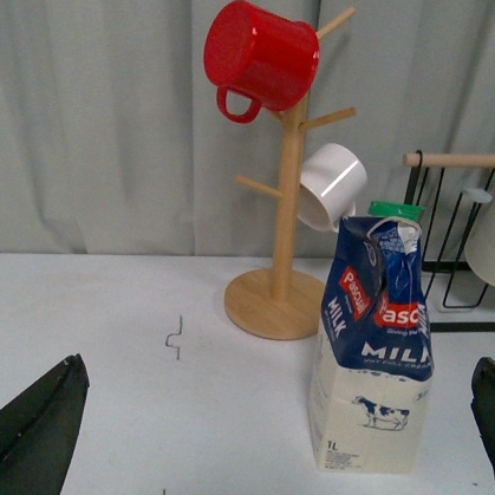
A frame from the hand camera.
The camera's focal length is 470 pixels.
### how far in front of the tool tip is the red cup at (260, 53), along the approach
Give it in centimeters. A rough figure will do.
30 centimeters

